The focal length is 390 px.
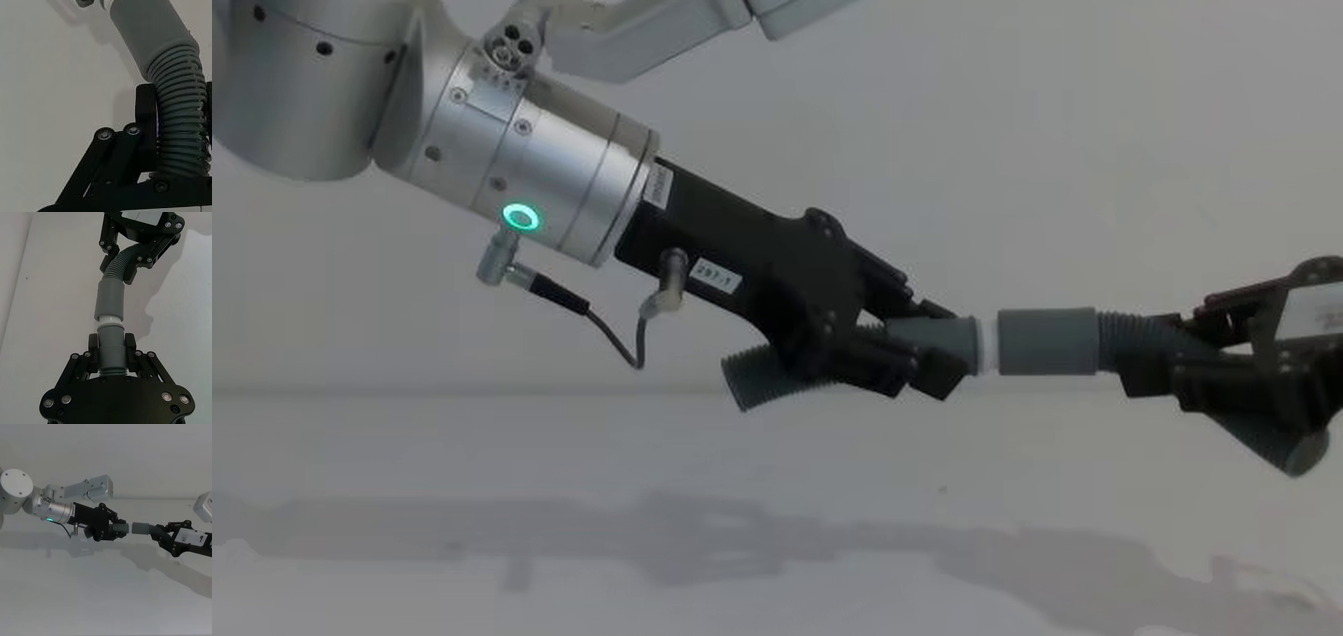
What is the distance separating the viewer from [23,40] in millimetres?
294

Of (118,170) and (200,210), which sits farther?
(118,170)

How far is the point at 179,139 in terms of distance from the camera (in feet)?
0.49

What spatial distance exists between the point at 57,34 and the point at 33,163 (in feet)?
0.33

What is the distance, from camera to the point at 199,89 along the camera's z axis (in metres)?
0.15

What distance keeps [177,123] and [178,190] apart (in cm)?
3.9

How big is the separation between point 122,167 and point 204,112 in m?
0.04

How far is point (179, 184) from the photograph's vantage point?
0.12 metres

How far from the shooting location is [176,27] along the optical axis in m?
0.16

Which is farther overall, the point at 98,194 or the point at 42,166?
the point at 42,166

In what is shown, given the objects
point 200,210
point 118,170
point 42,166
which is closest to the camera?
point 200,210

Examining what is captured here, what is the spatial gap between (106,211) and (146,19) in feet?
0.28

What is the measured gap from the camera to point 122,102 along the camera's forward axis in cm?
27.5

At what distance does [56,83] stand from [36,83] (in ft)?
0.04

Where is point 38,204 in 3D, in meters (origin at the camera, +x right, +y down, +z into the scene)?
(-0.038, 0.056, 0.240)

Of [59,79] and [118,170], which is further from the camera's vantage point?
[59,79]

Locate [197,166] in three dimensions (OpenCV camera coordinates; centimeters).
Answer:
(3.5, 2.3, 14.7)

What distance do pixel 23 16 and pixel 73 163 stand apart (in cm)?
12.4

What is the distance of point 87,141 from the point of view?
0.26 meters

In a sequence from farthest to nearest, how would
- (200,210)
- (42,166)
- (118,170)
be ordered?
(42,166) > (118,170) > (200,210)

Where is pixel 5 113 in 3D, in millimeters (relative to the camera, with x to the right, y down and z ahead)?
(-64, 4, 266)

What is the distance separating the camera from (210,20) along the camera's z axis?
316mm

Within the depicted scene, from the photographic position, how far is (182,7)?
320 mm
